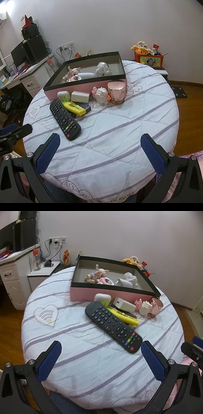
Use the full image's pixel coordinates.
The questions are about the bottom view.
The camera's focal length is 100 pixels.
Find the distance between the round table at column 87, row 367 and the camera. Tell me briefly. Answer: Roughly 0.15 m.
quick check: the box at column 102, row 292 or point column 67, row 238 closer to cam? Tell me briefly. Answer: The nearer one is the box at column 102, row 292.
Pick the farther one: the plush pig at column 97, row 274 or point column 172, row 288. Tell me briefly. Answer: Point column 172, row 288.
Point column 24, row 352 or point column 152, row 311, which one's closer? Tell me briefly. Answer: I'd say point column 24, row 352.
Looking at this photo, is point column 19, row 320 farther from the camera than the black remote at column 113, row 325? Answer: Yes.
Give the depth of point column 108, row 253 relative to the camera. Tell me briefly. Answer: 1.06 m from the camera.
